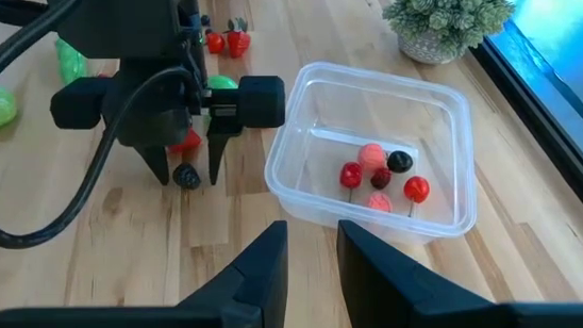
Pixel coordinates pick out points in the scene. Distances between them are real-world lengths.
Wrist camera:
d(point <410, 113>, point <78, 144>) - 0.366 metres.
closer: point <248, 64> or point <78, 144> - Point <78, 144>.
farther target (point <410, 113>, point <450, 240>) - Point <410, 113>.
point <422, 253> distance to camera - 0.315 metres.
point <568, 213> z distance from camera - 0.351 metres.
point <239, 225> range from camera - 0.320 metres.
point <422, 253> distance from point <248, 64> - 0.311 metres.
